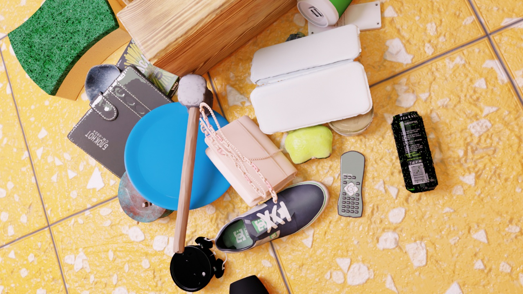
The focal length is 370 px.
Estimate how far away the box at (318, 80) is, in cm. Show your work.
Endpoints: (249, 96), (365, 70)
Physical span ≈ 21.1 cm
Span in pixels = √((365 - 249)² + (96 - 70)²) = 119 px
Distance from the camera = focal length × physical span / span in pixels = 370 × 21.1 / 119 = 65.6 cm
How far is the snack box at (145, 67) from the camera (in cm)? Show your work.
Endpoints: (123, 52), (175, 93)
Physical span ≈ 14.5 cm
Span in pixels = √((175 - 123)² + (93 - 52)²) = 66 px
Distance from the camera = focal length × physical span / span in pixels = 370 × 14.5 / 66 = 81.3 cm
